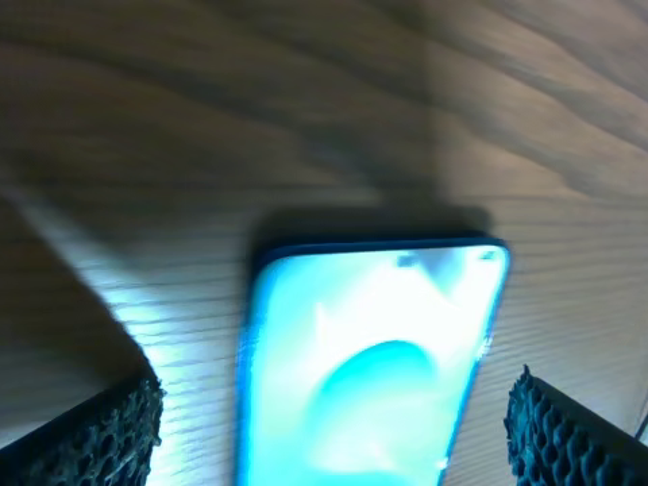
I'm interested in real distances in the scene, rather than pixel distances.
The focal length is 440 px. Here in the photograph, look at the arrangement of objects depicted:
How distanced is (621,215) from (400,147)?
11.1 centimetres

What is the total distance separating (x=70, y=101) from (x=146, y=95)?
11mm

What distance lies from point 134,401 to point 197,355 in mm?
16

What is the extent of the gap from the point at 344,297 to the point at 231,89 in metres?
0.051

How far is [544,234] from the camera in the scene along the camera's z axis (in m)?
0.142

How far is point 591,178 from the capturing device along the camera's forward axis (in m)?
0.143

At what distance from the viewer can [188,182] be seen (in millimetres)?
83

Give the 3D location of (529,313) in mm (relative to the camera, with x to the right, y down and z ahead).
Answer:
(74, 25, 155)

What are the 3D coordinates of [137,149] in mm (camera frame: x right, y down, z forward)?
(-33, -16, 77)

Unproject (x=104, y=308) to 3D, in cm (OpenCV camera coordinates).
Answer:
(-4.2, 1.3, 8.5)

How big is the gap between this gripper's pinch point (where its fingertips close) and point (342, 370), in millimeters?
16

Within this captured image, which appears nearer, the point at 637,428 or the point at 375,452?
the point at 375,452

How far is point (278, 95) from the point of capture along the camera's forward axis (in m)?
0.085

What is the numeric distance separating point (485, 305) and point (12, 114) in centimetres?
11.7

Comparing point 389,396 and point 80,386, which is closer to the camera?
point 80,386

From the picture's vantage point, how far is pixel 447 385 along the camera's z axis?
0.432 feet

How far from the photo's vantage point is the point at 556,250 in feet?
0.489

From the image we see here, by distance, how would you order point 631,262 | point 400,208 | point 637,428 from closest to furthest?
point 400,208, point 631,262, point 637,428

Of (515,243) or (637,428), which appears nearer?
(515,243)

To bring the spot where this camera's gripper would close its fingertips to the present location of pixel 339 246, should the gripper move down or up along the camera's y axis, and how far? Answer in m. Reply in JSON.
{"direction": "up", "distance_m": 0.033}

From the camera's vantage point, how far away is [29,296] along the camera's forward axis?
78mm

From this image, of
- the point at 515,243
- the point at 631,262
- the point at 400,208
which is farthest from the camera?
the point at 631,262

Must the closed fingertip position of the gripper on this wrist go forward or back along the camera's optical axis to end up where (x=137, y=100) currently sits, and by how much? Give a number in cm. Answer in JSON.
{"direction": "back", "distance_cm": 2.1}

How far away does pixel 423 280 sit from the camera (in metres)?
0.110

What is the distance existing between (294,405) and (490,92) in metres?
0.092

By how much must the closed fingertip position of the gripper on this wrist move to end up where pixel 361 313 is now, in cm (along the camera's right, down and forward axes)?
(0.7, -1.7, 1.1)

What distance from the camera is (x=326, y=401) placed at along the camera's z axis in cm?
11.1
